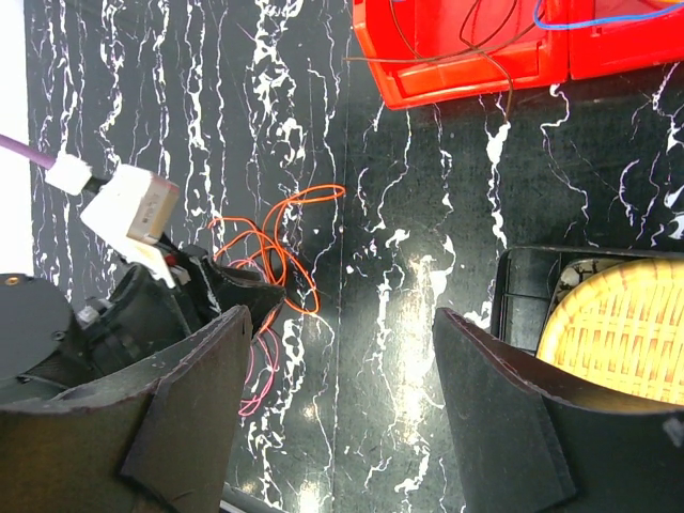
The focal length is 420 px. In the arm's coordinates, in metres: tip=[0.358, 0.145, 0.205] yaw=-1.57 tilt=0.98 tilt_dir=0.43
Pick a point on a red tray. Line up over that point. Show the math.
Red tray: pixel (535, 61)
Where the gripper would land: (478, 283)
Offset right in the image ≈ 0.046 m
Offset up in the image ≈ 0.136 m
Image right, in the arm's axes = (cos(yaw), sin(yaw)) = (cos(-1.57), sin(-1.57)) = (0.001, -1.000)
Image up, in the arm's axes = (-sin(yaw), cos(yaw)) = (1.000, 0.001)
Move = offset right · image right + offset up · image up = 0.046 · (0.001, -1.000) + 0.136 · (1.000, 0.001) = (0.136, -0.046) m
New position = tip + move = (0.358, 0.145) + (0.136, -0.046) = (0.494, 0.099) m
Distance to move = √(0.136² + (-0.046)²) = 0.144 m
Already lined up (within 0.02 m)? 0.144 ≥ 0.02, so no
